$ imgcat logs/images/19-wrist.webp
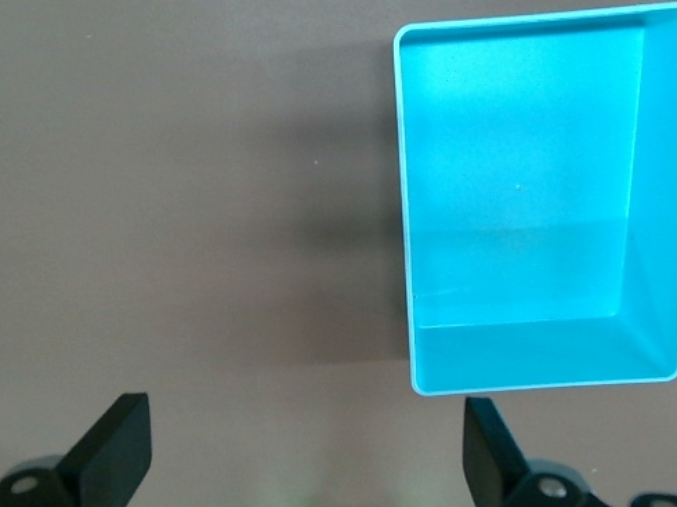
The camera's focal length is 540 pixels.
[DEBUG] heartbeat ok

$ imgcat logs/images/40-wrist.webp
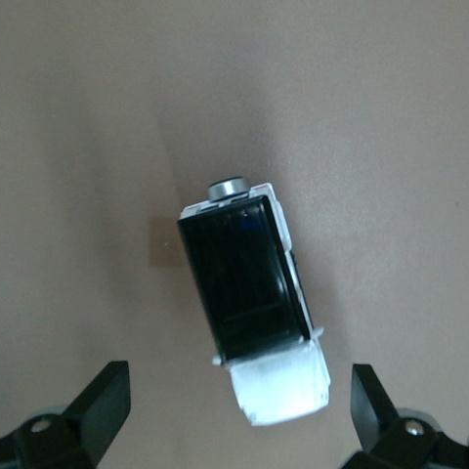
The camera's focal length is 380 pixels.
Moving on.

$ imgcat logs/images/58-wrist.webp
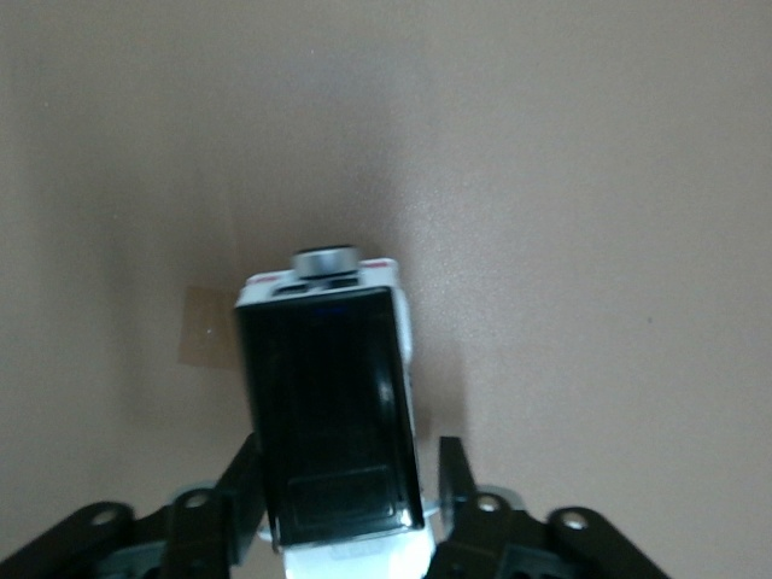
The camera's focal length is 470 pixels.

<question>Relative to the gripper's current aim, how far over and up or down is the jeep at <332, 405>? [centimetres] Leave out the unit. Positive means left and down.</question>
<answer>(0.5, -3.3)</answer>
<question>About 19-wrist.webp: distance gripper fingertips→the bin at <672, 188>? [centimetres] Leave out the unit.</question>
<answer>41.9</answer>
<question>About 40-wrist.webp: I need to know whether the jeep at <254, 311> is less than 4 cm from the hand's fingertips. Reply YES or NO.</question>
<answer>YES</answer>
